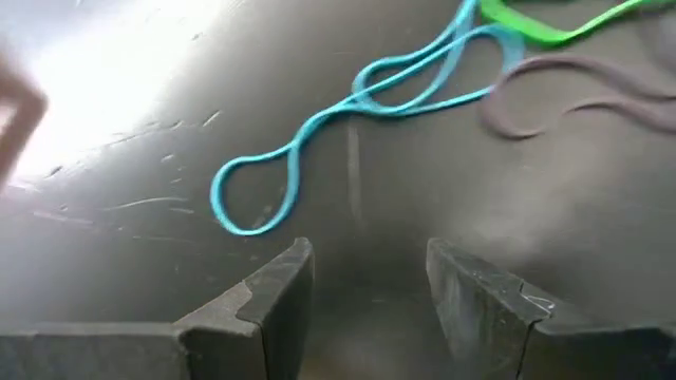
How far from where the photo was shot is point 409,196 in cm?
14.3

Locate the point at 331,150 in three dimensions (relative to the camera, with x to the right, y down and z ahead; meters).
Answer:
(-0.004, -0.019, 0.152)

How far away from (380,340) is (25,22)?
0.875 ft

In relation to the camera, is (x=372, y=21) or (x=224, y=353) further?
(x=372, y=21)

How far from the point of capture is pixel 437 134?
0.470ft

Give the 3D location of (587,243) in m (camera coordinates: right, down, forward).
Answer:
(0.093, 0.019, 0.128)

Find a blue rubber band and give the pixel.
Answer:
[336, 108]

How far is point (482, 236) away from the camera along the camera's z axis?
0.136m

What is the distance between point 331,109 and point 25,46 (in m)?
0.193

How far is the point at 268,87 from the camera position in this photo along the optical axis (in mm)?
162

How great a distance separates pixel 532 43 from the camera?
139 mm

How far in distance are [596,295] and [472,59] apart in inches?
4.08

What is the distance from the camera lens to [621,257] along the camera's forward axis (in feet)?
0.411

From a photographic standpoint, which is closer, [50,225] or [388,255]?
[388,255]

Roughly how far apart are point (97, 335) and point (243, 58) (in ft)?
0.512

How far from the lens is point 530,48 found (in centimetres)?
13.9

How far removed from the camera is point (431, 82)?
0.146 m

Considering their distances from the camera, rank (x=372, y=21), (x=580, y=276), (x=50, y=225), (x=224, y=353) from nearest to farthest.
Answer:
(x=224, y=353) < (x=580, y=276) < (x=372, y=21) < (x=50, y=225)
